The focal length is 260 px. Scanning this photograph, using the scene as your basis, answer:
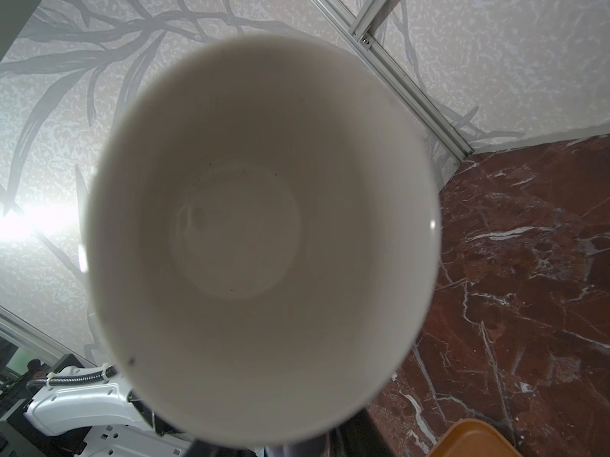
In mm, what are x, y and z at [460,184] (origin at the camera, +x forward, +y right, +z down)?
(621, 352, -94)

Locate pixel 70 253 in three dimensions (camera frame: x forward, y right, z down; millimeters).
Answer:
(579, -572, 57)

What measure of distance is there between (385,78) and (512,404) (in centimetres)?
63.0

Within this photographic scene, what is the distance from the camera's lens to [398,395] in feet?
1.351

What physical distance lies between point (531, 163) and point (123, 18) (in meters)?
0.868

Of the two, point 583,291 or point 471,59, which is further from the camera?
point 471,59

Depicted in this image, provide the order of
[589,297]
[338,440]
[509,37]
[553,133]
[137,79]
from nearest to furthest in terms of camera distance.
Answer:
[338,440] < [589,297] < [509,37] < [553,133] < [137,79]

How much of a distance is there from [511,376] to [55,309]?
90.4cm

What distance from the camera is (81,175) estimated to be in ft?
1.841

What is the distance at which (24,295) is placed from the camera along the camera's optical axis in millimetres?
570

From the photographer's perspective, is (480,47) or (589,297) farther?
(480,47)

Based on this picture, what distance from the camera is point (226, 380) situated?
7.4cm

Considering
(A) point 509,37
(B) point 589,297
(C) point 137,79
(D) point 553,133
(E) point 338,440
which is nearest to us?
(E) point 338,440

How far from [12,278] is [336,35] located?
954mm

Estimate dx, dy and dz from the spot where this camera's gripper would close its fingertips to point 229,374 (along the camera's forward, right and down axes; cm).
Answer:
(-1.7, -1.4, -0.9)

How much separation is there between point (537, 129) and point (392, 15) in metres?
0.356

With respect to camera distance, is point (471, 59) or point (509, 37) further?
point (471, 59)

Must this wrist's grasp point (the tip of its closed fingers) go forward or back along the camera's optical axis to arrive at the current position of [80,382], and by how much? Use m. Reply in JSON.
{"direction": "forward", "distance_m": 0.202}

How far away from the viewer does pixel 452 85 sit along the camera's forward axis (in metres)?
0.587

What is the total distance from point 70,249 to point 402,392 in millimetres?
763

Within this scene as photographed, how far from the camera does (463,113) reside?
0.627 metres

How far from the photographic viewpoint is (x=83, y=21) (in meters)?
0.521

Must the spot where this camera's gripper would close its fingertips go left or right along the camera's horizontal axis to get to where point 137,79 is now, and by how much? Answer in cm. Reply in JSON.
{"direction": "left", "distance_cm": 37.4}

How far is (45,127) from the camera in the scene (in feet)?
1.748

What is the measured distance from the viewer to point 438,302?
46.4 cm

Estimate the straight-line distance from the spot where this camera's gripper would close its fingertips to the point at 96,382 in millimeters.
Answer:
339

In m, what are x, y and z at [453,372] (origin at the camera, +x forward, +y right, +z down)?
(0.372, 0.203, 0.186)
